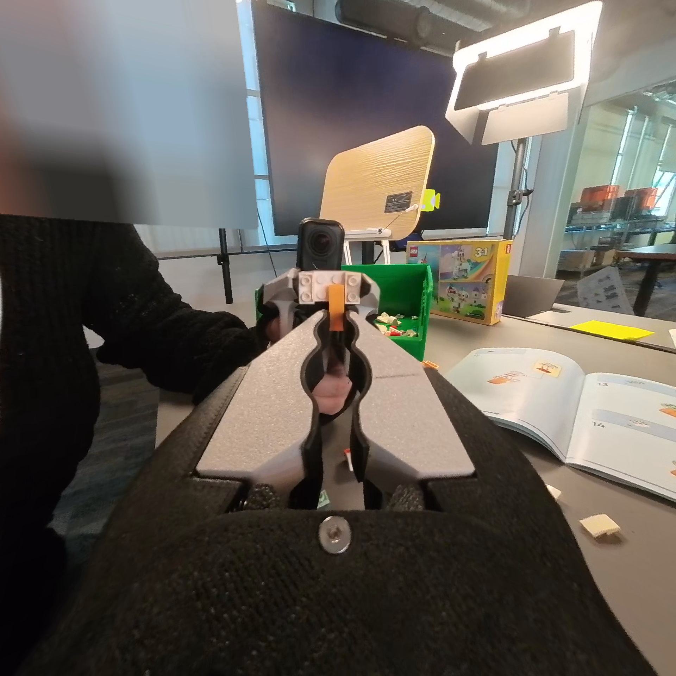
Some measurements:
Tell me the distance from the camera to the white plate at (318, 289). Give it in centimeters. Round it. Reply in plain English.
Along the camera's viewing axis, the white plate at (318, 289) is 14 cm out.
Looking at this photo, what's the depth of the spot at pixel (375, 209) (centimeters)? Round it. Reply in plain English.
Seen from the camera, the spot at pixel (375, 209) lies at a depth of 69 cm.
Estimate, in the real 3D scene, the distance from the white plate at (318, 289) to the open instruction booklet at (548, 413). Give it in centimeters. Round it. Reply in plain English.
The vector from the white plate at (318, 289) to the open instruction booklet at (548, 413) has a length of 23 cm.
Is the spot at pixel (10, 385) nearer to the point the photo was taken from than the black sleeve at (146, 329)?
yes
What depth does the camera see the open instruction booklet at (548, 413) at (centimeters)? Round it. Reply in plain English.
The open instruction booklet at (548, 413) sits 24 cm from the camera.
